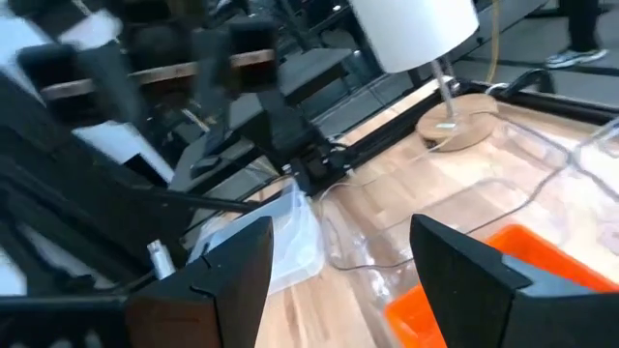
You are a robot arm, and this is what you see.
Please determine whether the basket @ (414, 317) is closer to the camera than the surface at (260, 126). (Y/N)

Y

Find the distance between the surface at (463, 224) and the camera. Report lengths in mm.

412 mm or so.

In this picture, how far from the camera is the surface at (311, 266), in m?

Maybe 0.489 m.

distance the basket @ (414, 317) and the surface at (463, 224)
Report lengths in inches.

They're about 6.5 in apart.

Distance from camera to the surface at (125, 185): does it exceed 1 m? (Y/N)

N

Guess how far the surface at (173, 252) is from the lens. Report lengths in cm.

About 67.0 cm from the camera.

